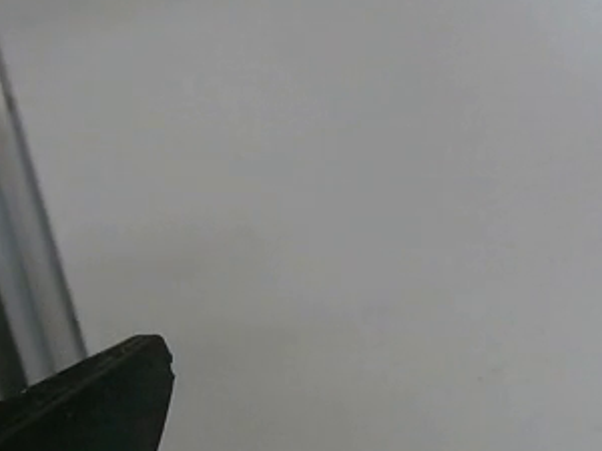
Prompt: What distance separates the point at (392, 331) from the camera? A rough figure will do.
Response: 40 centimeters.

Prompt: How far is the point at (552, 429) from me, looking through this camera? A rough figure will do.
Response: 39 centimeters.

Prompt: how far between the point at (69, 35) and the point at (362, 13)
A rough figure will do.
Response: 14 centimeters.

Prompt: Need depth of the point at (283, 263) from the camera. A rough figure will do.
Response: 40 centimeters.

